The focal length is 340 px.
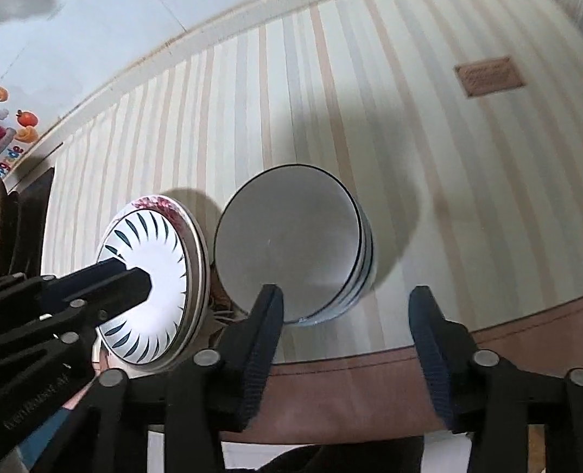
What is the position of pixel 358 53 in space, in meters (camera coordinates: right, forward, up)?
(0.074, 0.349, 0.216)

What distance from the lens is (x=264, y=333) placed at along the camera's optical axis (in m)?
0.101

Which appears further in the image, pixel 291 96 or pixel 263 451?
pixel 263 451

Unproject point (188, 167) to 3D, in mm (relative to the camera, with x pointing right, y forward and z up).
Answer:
(-136, 415, 85)

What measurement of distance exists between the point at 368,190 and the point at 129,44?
450 mm

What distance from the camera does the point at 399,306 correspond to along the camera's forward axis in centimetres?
27.8

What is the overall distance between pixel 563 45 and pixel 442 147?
8.54 inches

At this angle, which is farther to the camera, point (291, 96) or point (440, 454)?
point (440, 454)

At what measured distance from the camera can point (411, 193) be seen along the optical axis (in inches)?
11.54

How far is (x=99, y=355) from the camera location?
1.375ft

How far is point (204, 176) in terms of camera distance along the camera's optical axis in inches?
15.73

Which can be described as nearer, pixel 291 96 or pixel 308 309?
pixel 308 309

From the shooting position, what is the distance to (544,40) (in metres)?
0.255

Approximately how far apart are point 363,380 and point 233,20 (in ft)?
1.601

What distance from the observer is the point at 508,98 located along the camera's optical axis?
26.6 cm

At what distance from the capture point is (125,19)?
1.250 ft

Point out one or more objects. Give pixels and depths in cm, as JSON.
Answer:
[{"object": "small brown label", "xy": [489, 76], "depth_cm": 27.9}]

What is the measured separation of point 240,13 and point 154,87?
0.646 feet
